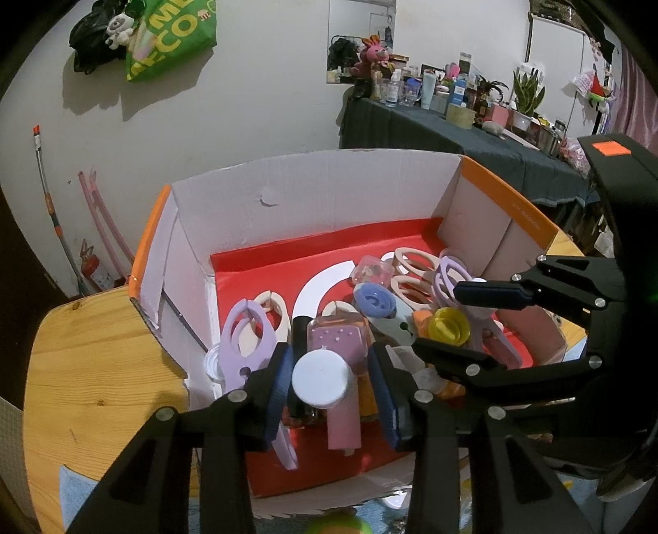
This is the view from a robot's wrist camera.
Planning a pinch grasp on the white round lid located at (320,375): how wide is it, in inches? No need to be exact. about 1 inch
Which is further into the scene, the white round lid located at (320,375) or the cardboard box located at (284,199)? the cardboard box
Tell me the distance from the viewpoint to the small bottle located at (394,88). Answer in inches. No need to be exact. about 26 inches
